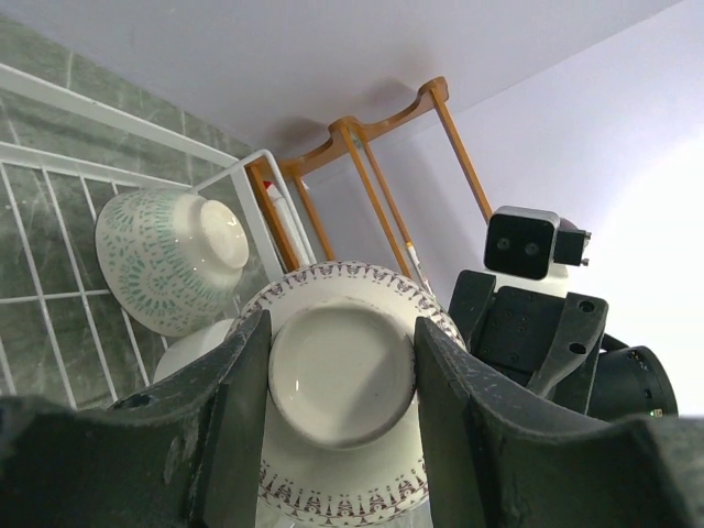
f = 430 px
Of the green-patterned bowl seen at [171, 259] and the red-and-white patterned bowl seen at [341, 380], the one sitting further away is the green-patterned bowl.
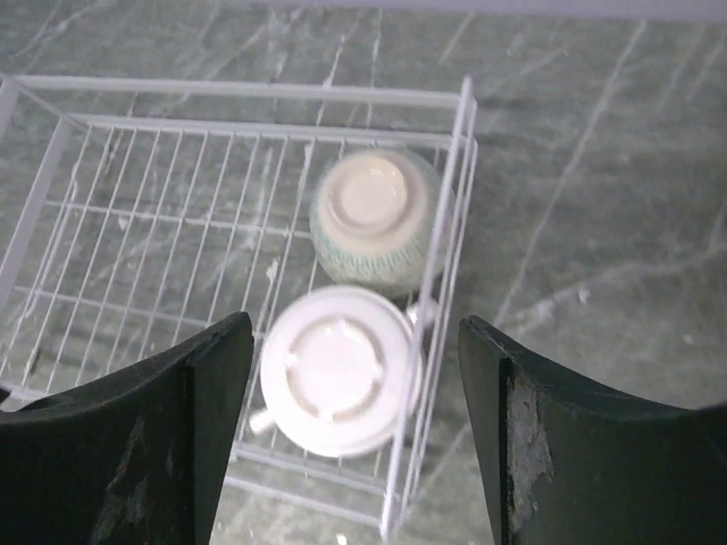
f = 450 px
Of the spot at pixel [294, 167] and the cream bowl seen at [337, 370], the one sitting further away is the spot at pixel [294, 167].
